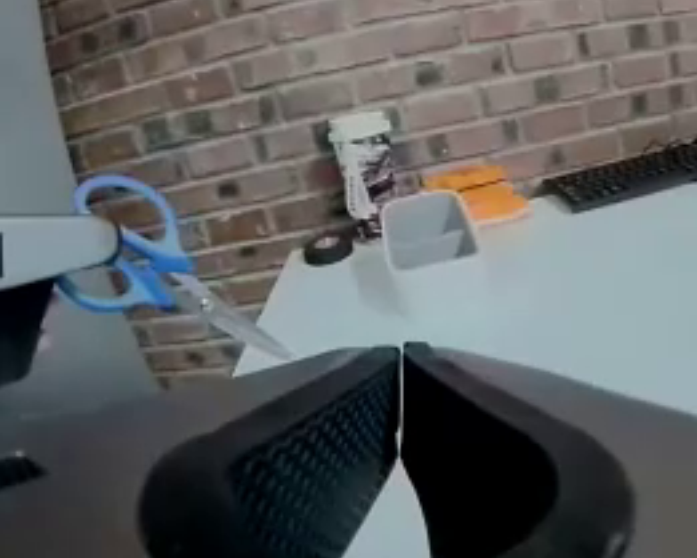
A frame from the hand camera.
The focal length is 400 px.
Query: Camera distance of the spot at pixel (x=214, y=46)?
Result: 536mm
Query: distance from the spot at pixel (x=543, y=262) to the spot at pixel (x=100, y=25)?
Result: 746mm
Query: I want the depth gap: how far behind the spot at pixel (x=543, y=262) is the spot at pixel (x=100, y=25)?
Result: 93mm
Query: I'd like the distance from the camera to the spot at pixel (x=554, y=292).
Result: 381mm
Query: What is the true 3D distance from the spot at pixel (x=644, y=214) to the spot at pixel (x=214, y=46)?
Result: 666mm
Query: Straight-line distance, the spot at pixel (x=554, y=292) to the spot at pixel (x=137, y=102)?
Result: 654mm
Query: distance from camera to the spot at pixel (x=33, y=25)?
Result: 454mm
